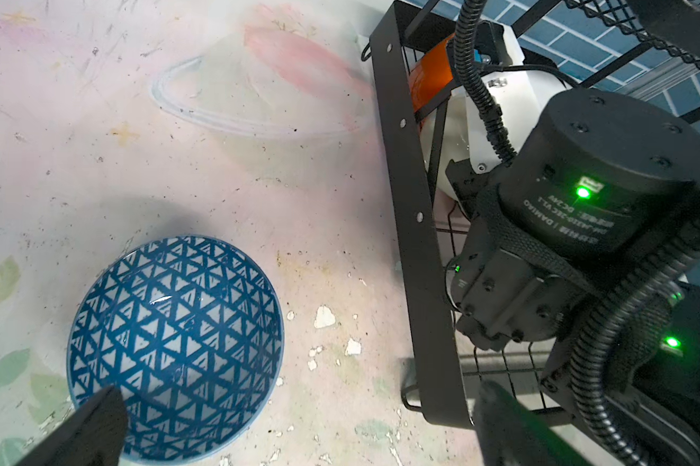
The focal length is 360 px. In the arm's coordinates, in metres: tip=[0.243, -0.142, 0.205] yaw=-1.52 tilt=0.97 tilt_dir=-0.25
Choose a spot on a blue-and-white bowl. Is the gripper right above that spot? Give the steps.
Blue-and-white bowl: at (177, 340)
Spot straight below the gripper: (197, 376)
Gap right in the picture ≈ -0.015 m
Gap up in the picture ≈ 0.020 m
Picture right, in the arm's axes = (cos(yaw), sin(yaw)) = (cos(-1.52), sin(-1.52)) = (0.051, -0.999)
Picture up, in the arm's axes = (-sin(yaw), cos(yaw)) = (0.999, 0.051)
Move = gap right × picture right + gap up × picture up = -0.015 × (0.051, -0.999) + 0.020 × (0.999, 0.051) = (0.019, 0.016) m
Goal = tip + move = (0.243, -0.142) + (0.019, 0.016) = (0.262, -0.126) m
Distance to move = √(0.019² + 0.016²) = 0.025 m
Lined up (within 0.02 m)? 0.025 ≥ 0.02, so no
